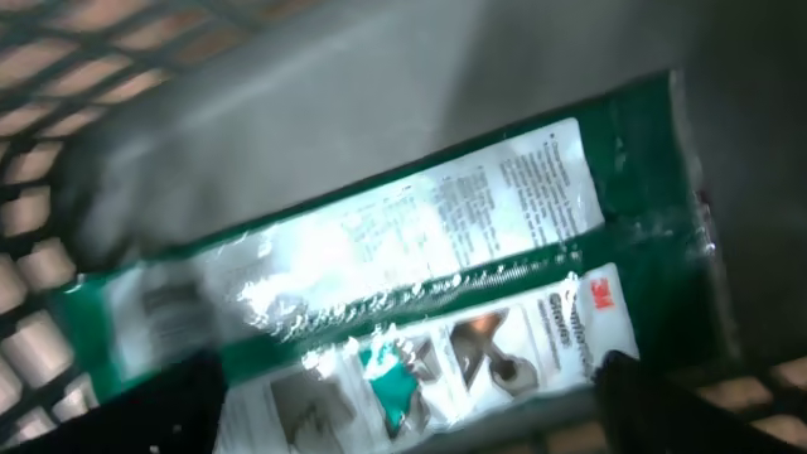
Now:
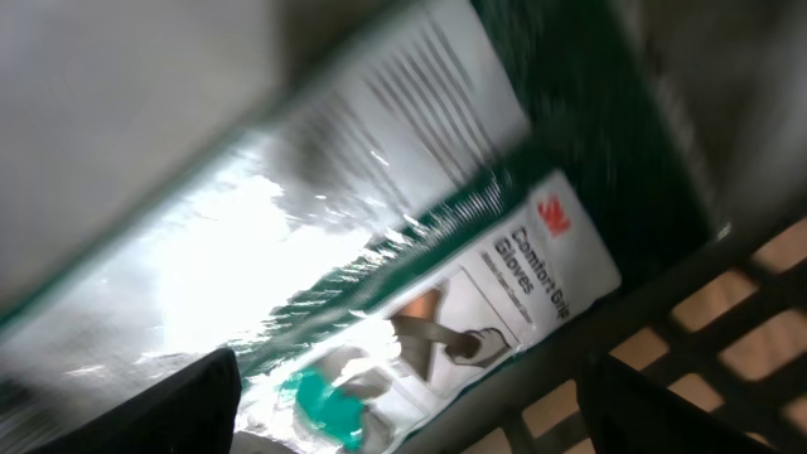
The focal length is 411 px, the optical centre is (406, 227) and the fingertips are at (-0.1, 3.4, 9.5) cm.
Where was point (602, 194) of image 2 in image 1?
[637, 296]
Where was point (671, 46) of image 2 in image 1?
[719, 201]
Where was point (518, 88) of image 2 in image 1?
[600, 196]
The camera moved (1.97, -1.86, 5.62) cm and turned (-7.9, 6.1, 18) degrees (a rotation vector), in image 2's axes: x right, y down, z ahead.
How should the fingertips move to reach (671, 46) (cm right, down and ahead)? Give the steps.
In image 1: (719, 201)
Lens distortion: small
Corrected for the turn = (719, 201) rotated by (7.9, -6.1, -18) degrees = (634, 62)
Shift in x = 634 - 671 = -37 px
Pixels from centre = 634 - 406 = 228 px
Depth = (focal length * move right - pixels from centre * move ahead) / shift = (411 * 1.97 - 228 * 5.62) / (-37) = (809.67 - 1281.36) / (-37) = -471.69 / (-37) = 12.7 cm
Right of the camera ≈ 8.3 cm
Down from the camera ≈ -5.7 cm
From the fingertips = (right, down, depth) - fingertips = (8.3, -5.7, 12.7) - (-0.1, 3.4, 9.5) = (8.4, -9.1, 3.2) cm
Between the fingers? no
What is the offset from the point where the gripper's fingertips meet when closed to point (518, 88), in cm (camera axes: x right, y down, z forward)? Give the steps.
In image 1: (600, 196)
Lens distortion: small
Corrected for the turn = (600, 196) rotated by (7.9, -6.1, -18) degrees = (527, 90)
Shift in x = 527 - 518 = 9 px, too small to triangulate
Depth by eye ≈ 12.9 cm
Right of the camera = (x - centre x) * depth / focal length = (518 - 406) * 12.9 / 411 = 3.5 cm
Down from the camera = (y - centre y) * depth / focal length = (88 - 227) * 12.9 / 411 = -4.4 cm
From the fingertips = (right, down, depth) - fingertips = (3.5, -4.4, 12.9) - (-0.1, 3.4, 9.5) = (3.6, -7.8, 3.4) cm
Between the fingers? no
